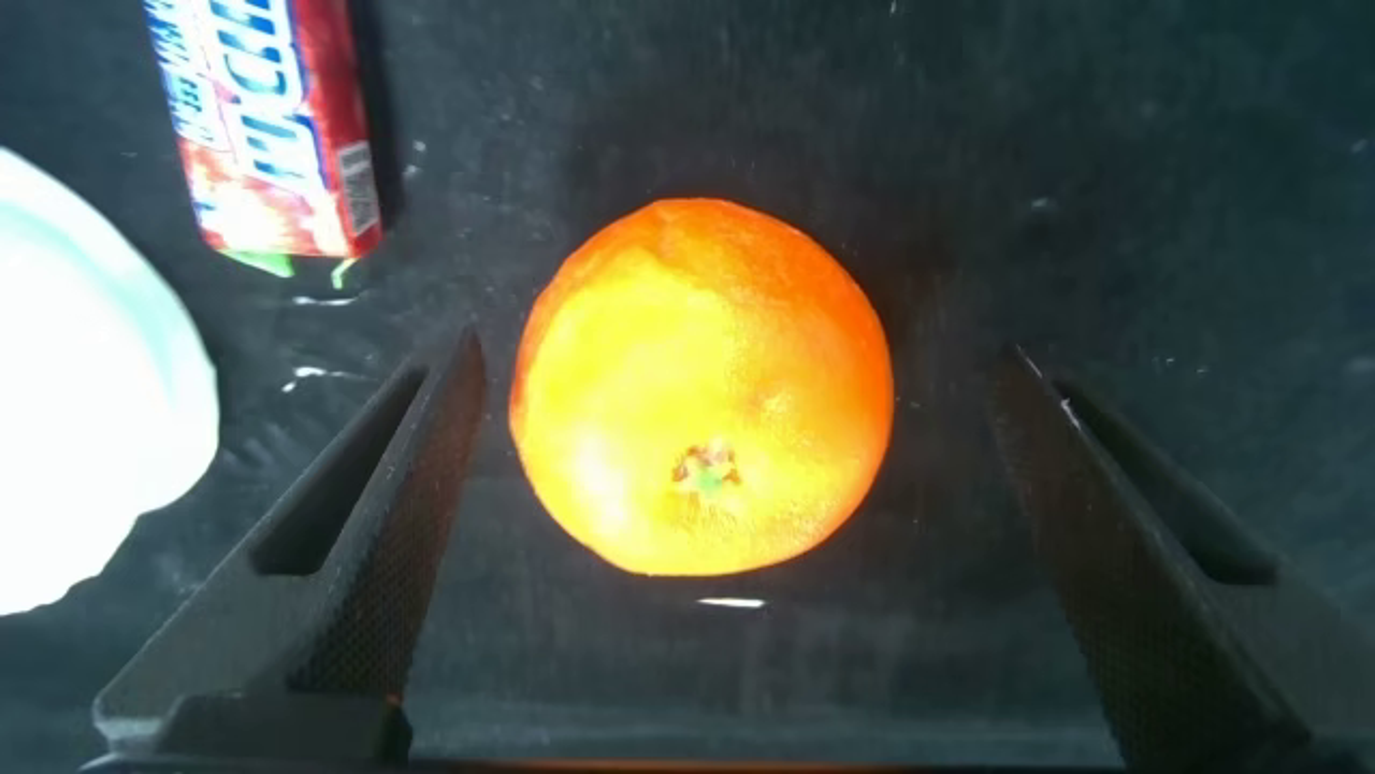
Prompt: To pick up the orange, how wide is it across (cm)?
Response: about 6.7 cm

